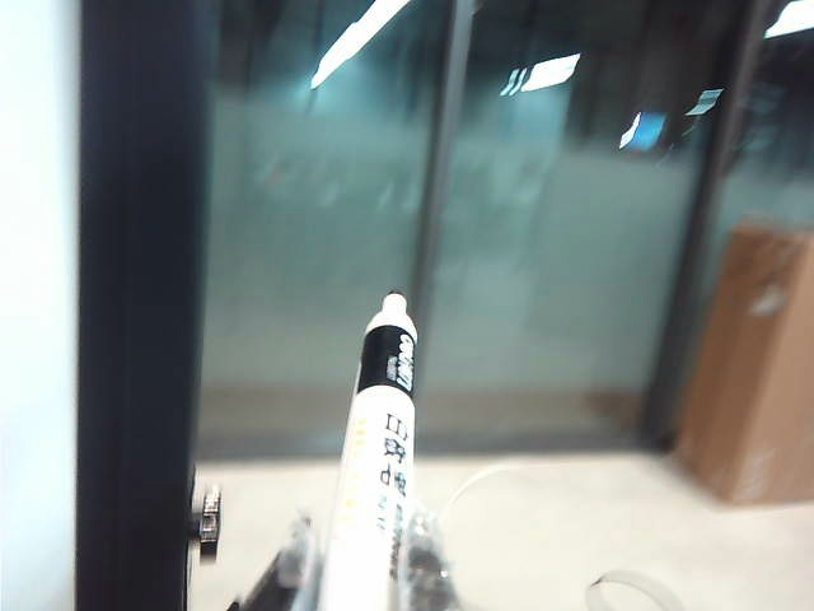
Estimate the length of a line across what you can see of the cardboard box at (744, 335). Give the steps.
Actual size ~ 76.2 cm
Opposite edges: (744, 224), (744, 504)
Apparent size = 504 - 224 = 280 px
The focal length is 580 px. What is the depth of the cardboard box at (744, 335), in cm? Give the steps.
Depth = focal length * actual size / apparent size = 580 * 76.2 / 280 = 157.8 cm
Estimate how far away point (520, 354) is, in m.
1.839
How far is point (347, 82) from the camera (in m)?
1.471
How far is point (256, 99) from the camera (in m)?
1.447
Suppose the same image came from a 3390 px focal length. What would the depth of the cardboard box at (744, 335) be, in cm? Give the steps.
Depth = focal length * actual size / apparent size = 3390 * 76.2 / 280 = 922.6 cm
